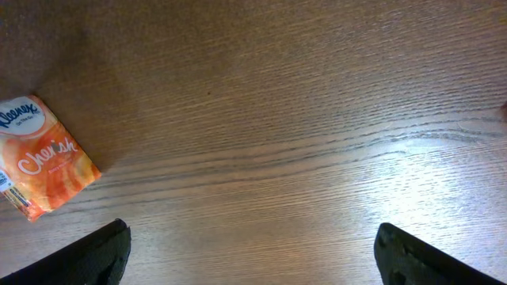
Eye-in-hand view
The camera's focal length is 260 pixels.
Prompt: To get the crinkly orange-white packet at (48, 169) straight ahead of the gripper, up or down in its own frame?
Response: down

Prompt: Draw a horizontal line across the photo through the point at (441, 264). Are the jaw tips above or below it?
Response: above

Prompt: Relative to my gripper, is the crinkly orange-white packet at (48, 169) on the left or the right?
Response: left

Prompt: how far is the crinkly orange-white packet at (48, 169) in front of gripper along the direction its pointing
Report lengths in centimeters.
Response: 8.1 cm

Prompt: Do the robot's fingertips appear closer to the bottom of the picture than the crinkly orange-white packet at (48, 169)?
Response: yes

